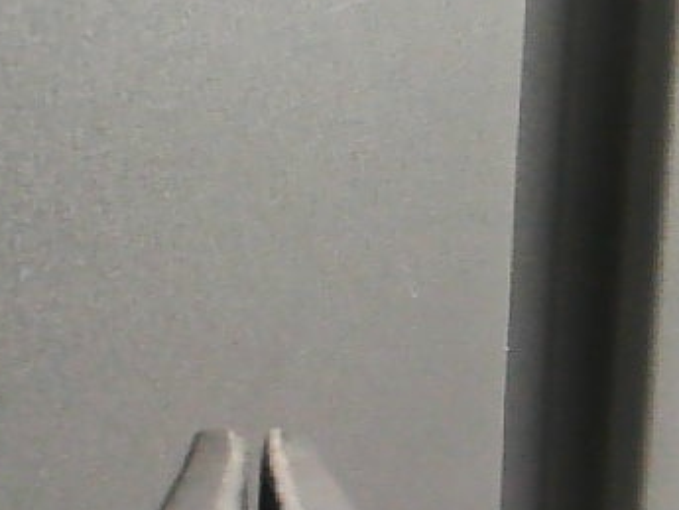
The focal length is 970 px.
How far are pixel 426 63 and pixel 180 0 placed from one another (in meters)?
0.07

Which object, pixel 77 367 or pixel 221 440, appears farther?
pixel 77 367

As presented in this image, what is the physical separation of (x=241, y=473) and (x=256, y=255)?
9.1 centimetres

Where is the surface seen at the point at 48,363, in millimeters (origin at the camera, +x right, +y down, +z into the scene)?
(-51, 19, 167)

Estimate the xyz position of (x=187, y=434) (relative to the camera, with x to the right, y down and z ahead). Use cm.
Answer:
(-3.0, 3.5, 19.0)

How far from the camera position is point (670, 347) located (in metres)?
0.28

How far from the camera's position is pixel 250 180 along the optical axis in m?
0.19

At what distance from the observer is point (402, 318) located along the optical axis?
22.6 cm

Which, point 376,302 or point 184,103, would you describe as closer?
point 184,103

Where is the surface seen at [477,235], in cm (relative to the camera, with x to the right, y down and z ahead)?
(3.3, -0.5, 24.0)

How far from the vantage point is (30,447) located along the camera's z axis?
16.6 cm

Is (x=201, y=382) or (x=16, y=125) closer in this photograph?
(x=16, y=125)

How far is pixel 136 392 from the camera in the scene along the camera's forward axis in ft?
0.59

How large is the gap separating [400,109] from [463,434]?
8.6 cm

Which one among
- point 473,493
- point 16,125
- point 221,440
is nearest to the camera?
point 221,440

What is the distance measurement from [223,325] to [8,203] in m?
0.05

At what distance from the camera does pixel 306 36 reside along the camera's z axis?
19.3 centimetres

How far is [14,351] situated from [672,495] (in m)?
0.21

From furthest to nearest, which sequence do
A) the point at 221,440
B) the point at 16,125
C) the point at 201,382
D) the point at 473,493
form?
the point at 473,493 → the point at 201,382 → the point at 16,125 → the point at 221,440

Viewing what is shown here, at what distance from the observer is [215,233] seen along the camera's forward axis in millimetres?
186

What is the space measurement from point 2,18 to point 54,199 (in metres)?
0.03

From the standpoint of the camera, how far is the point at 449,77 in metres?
0.22

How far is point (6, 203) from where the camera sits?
0.16 meters
